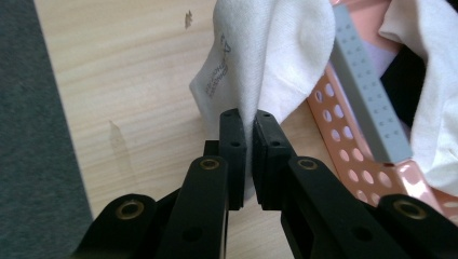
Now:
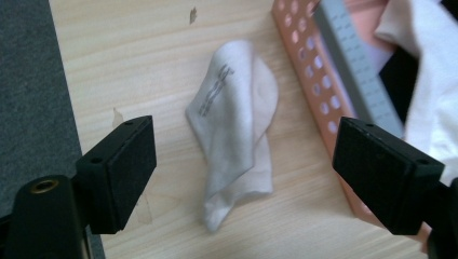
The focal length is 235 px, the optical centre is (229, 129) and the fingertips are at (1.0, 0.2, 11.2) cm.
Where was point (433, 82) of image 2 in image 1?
[440, 86]
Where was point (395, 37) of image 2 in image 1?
[401, 37]
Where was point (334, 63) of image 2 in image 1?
[341, 85]
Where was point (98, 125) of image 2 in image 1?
[95, 139]
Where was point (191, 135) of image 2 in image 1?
[192, 146]
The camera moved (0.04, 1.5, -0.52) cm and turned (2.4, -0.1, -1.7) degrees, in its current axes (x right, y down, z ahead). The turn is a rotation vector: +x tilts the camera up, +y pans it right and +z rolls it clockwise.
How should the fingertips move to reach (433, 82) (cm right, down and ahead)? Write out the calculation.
Same point in image 1: (440, 86)
Lens distortion: small
Corrected for the turn = (440, 86) rotated by (-2.4, 0.1, 1.7) degrees = (440, 102)
Disparity in y = 102 - 82 = 20 px
Pixels from centre = 102 - 129 = -27 px
Depth = (focal length * move down - pixels from centre * move ahead) / disparity = (235 * 1.5 - (-27) * (-0.52)) / 20 = (352.5 - 14.04) / 20 = 338.46 / 20 = 16.9 cm
Right of the camera ≈ 14.8 cm
Down from the camera ≈ -3.5 cm
From the fingertips = (right, down, depth) - fingertips = (14.8, -3.5, 16.9) - (1.0, 0.2, 11.2) = (13.8, -3.7, 5.7) cm
Between the fingers? no
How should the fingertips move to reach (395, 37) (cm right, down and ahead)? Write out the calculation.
Same point in image 1: (401, 37)
Lens distortion: small
Corrected for the turn = (401, 37) rotated by (-2.4, 0.1, 1.7) degrees = (402, 53)
Disparity in y = 53 - 37 = 16 px
Pixels from centre = 53 - 129 = -76 px
Depth = (focal length * move down - pixels from centre * move ahead) / disparity = (235 * 1.5 - (-76) * (-0.52)) / 16 = (352.5 - 39.52) / 16 = 312.98 / 16 = 19.6 cm
Right of the camera ≈ 14.1 cm
Down from the camera ≈ -7.8 cm
From the fingertips = (right, down, depth) - fingertips = (14.1, -7.8, 19.6) - (1.0, 0.2, 11.2) = (13.1, -8.0, 8.4) cm
Between the fingers? no
